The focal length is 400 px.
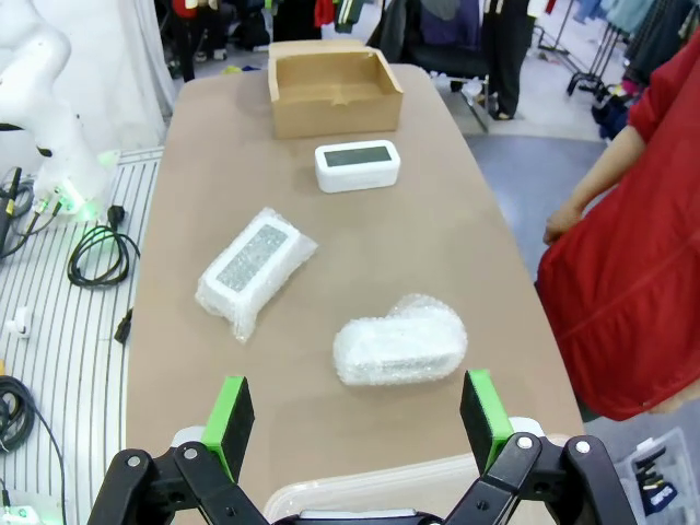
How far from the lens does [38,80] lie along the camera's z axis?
51.8 centimetres

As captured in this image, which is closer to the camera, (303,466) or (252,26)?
(303,466)

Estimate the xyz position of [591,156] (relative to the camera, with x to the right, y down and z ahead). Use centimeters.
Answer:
(162.9, -76.1, 227.7)

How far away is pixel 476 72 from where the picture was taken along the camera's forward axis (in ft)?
6.537

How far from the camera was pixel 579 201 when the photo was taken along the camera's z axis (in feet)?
2.292

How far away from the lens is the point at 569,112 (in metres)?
2.561

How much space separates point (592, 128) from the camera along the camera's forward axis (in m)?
2.483

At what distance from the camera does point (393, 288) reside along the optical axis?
55.6cm

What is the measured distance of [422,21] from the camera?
2.029m

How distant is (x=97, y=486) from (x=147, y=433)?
0.215 metres

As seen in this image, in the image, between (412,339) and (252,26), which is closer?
(412,339)

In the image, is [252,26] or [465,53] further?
[252,26]

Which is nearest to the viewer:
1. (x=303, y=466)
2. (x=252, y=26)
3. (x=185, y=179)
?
(x=303, y=466)

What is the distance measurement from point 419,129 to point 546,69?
308.9 centimetres

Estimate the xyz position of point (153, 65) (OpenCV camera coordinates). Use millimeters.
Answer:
(-1060, -1104, 1769)

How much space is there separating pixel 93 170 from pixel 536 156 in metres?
2.285

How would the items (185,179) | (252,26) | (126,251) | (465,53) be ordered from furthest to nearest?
(252,26)
(465,53)
(126,251)
(185,179)

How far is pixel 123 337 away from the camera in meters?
0.611

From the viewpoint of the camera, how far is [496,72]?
2.167 metres

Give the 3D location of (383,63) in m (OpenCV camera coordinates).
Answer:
(0.069, -0.427, 0.751)

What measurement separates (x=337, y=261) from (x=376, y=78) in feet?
1.595

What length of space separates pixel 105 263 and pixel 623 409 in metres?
1.046

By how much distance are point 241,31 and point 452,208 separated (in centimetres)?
284.4
